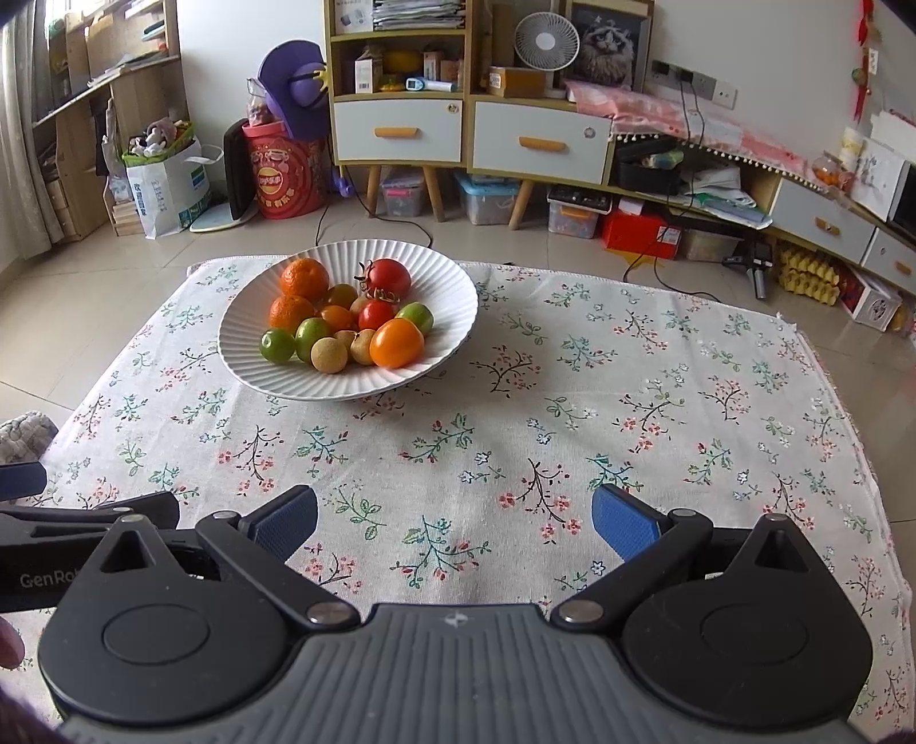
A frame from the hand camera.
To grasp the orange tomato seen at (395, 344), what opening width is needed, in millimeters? Somewhere near 36 mm.
